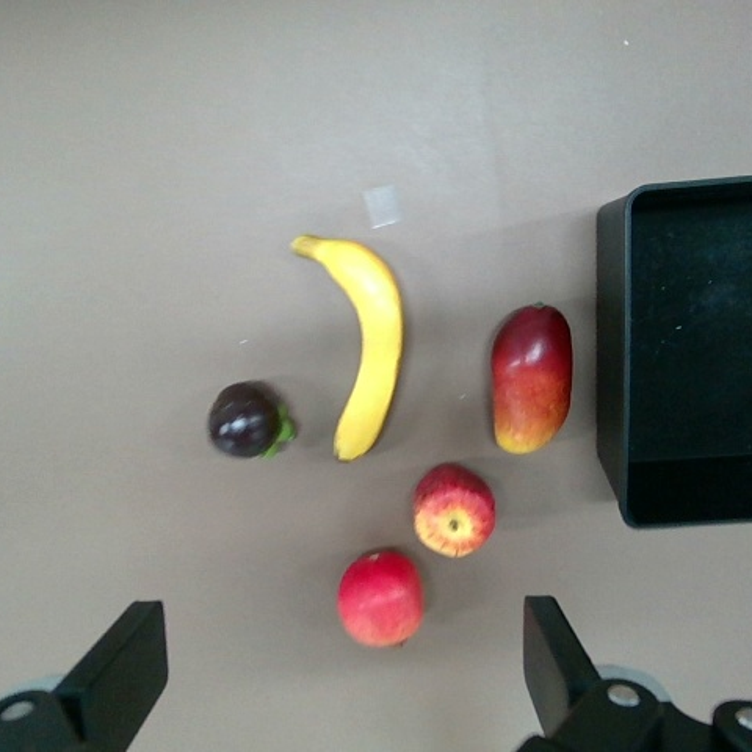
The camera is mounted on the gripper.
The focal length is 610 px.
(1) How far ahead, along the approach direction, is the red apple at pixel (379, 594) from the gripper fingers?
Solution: ~33.8 cm
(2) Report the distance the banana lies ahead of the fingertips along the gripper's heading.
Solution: ~31.4 cm
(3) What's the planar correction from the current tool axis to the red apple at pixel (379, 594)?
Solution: 0.4 cm to the right; 14.8 cm down
